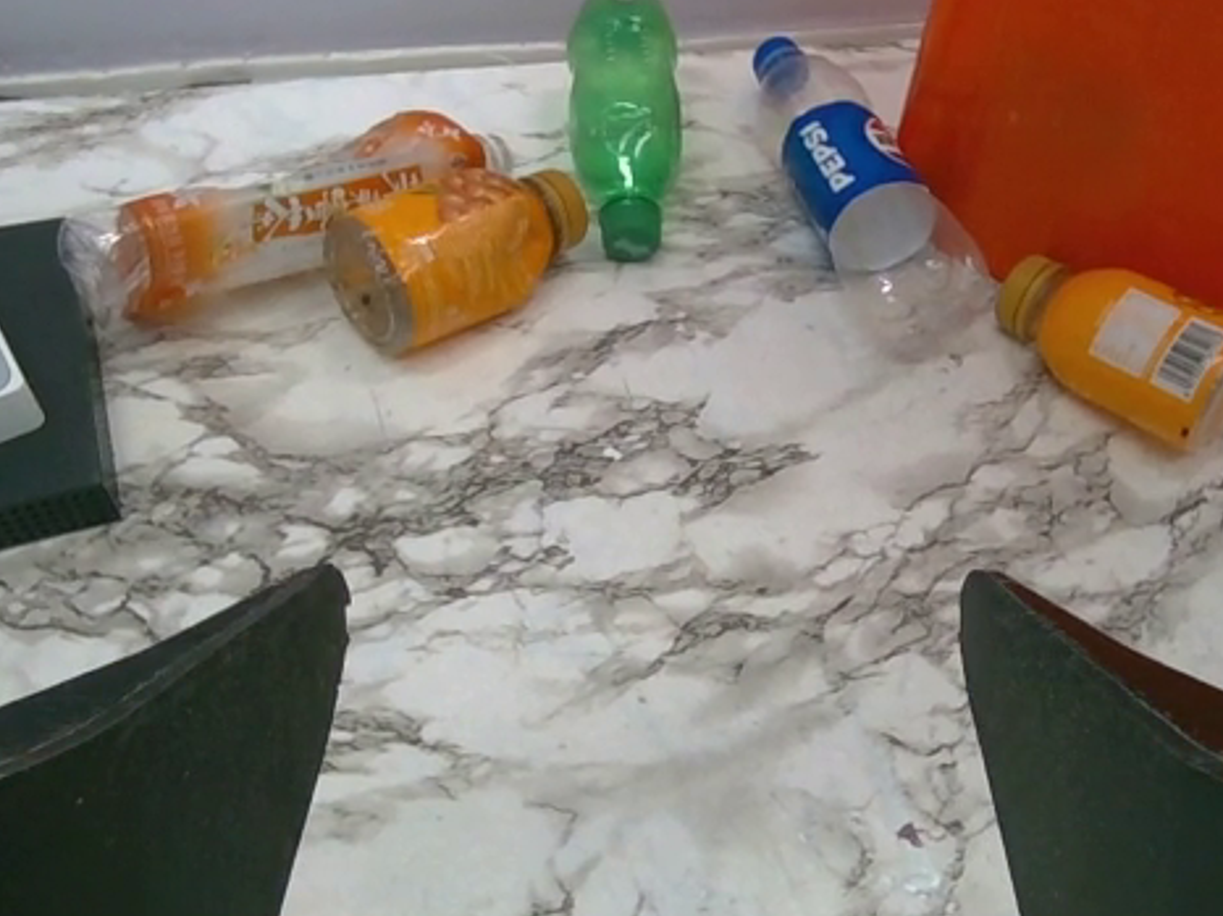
Prompt: Which way, right or left, should the blue-labelled bottle @ (896, 242) be pushed, as seen from the camera, to bring it to the middle of the picture?
Response: left

Prompt: If this photo were flipped upside down, would the blue-labelled bottle @ (896, 242) appear above the green-capped bottle @ (623, 45)?
Response: yes

Prompt: Would the NumPy slice img[:, img.shape[1] // 2:] include the blue-labelled bottle @ (896, 242)?
Response: yes

Prompt: Would a left-to-right scan of this photo reach the green-capped bottle @ (623, 45) before the orange bottle @ (431, 261)?
Response: no

Prompt: Suppose this photo were printed on window glass so it reads correctly from indoors. Seen from outdoors, is the orange bottle @ (431, 261) to the right or left of the orange-labelled bottle @ (1153, 358)?
Response: right

Prompt: Which half of the photo should I crop off to keep the orange-labelled bottle @ (1153, 358), left or right?
Response: left

